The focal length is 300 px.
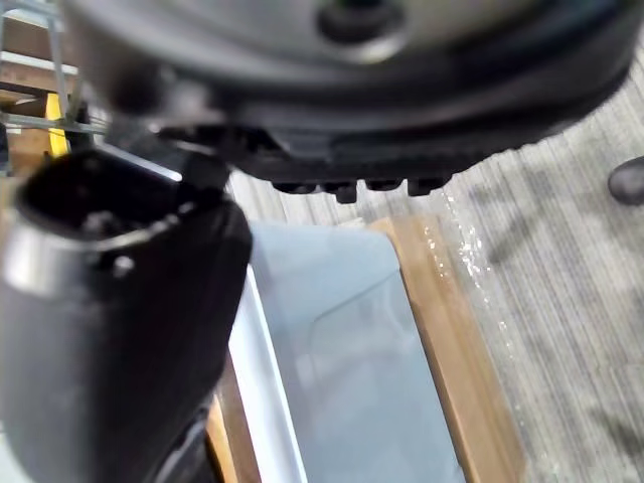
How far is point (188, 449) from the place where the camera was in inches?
2.94

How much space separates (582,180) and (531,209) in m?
0.084

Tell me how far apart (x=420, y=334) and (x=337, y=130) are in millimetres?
527

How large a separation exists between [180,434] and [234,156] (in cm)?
6.1

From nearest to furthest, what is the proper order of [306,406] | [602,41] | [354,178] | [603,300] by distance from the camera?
[602,41]
[354,178]
[306,406]
[603,300]

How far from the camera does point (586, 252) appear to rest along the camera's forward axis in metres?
0.518

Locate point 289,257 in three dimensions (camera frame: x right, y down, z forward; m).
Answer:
(-0.041, 0.011, 0.313)

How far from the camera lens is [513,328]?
0.606 meters

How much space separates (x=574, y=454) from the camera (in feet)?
1.891

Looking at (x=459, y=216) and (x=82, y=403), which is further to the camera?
(x=459, y=216)

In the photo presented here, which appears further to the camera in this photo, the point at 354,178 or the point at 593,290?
the point at 593,290

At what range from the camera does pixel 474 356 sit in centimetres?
65.1

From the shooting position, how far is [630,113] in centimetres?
45.8

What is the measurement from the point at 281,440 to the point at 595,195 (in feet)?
1.934

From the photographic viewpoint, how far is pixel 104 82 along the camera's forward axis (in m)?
0.047

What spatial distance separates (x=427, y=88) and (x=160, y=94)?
4.1cm

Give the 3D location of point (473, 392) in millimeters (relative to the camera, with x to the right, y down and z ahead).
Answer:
(288, 290, 609)

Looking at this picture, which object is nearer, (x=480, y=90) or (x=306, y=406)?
(x=480, y=90)

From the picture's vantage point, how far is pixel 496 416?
64.9cm

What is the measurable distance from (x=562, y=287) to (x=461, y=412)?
0.949ft

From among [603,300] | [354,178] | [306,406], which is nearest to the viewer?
[354,178]

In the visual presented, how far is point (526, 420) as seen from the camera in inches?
24.42

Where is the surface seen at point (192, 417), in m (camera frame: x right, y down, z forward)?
(-0.030, 0.038, 0.068)
